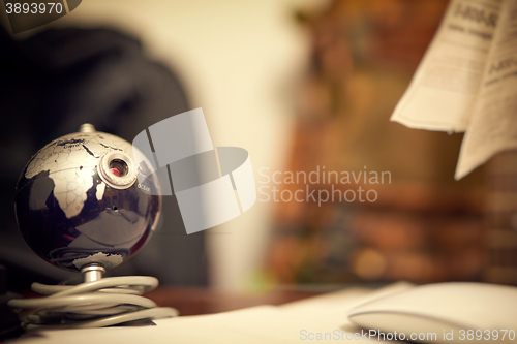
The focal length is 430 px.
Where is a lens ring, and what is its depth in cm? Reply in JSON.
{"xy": [117, 169], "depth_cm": 18.1}
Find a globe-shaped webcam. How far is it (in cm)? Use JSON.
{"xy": [88, 227], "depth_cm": 17.3}
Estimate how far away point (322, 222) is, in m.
0.270
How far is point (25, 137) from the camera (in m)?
0.240
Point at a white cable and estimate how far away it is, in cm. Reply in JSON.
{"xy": [91, 305], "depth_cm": 16.8}
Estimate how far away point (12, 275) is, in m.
0.236
